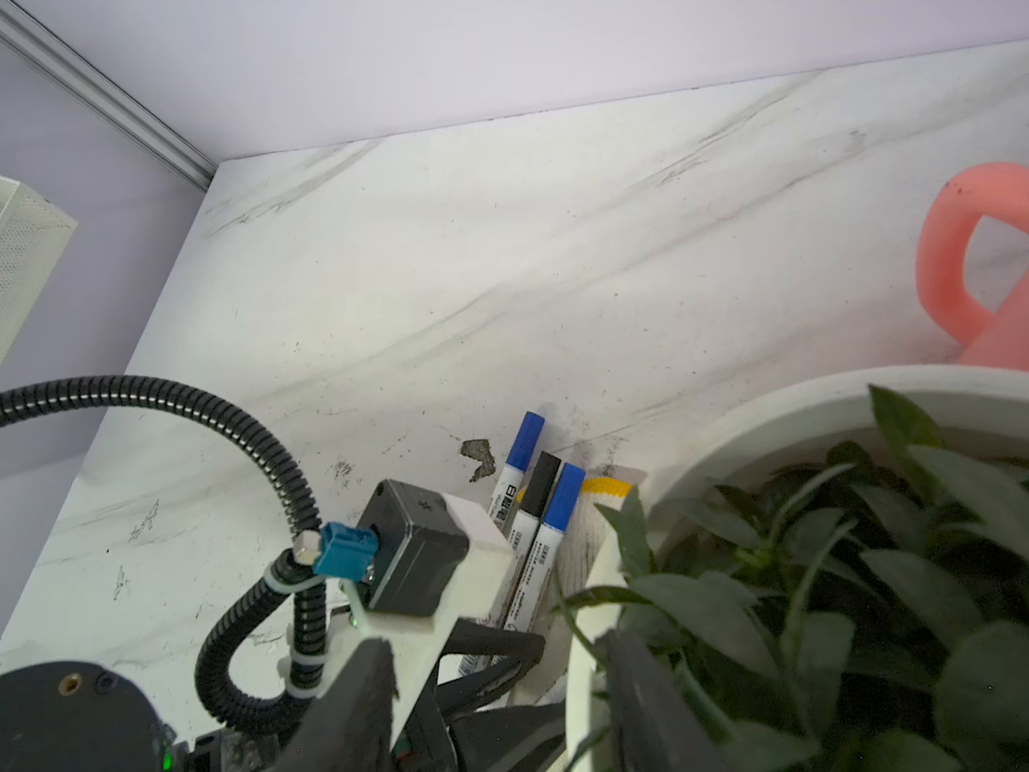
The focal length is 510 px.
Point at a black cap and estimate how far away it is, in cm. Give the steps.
Pixel: (539, 486)
Edge pixels: (528, 513), (552, 456)
Size in pixels = sqrt((552 - 528)^2 + (513 - 456)^2) = 62 px
True size: about 3.4 cm
Distance from the camera = focal length * true size / size in pixels = 510 * 3.4 / 62 = 28.0 cm
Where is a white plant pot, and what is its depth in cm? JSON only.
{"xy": [957, 395], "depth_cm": 11.9}
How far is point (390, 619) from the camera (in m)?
0.158
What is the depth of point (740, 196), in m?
0.315
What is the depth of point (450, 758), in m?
0.180
